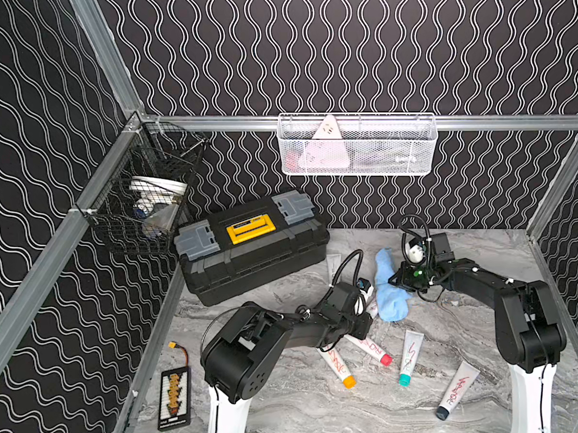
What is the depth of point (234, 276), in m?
0.976
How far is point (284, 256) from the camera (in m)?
1.019
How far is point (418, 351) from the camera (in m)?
0.942
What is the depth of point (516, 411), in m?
0.652
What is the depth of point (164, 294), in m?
1.104
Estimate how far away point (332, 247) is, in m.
1.176
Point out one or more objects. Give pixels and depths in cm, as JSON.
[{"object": "white tube dark blue cap", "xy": [467, 373], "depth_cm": 91.0}, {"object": "black battery pack card", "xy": [175, 413], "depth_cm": 83.9}, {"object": "black toolbox yellow latch", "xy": [247, 248], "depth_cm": 96.3}, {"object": "white tube teal cap", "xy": [413, 340], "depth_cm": 96.2}]
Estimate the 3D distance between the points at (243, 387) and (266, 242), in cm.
52.6
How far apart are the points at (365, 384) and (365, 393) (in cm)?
2.2
